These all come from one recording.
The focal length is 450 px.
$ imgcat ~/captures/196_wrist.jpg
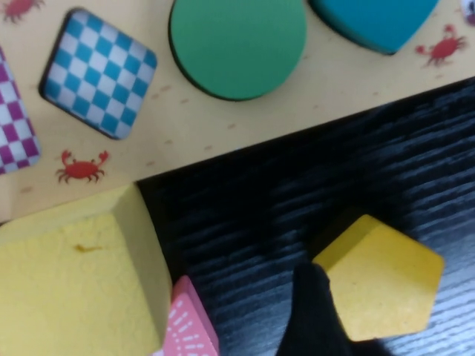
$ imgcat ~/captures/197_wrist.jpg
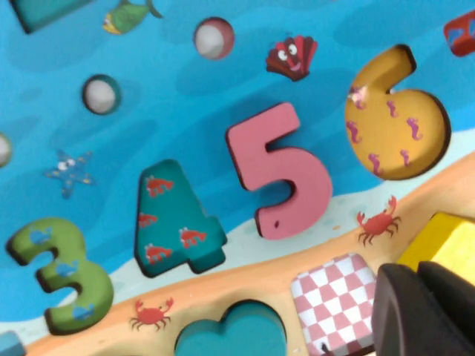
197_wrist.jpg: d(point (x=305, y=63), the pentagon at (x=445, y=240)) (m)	0.067
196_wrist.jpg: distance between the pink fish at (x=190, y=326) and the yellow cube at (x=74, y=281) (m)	0.040
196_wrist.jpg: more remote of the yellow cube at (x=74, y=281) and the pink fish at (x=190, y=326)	pink fish
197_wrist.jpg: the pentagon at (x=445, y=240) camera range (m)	0.134
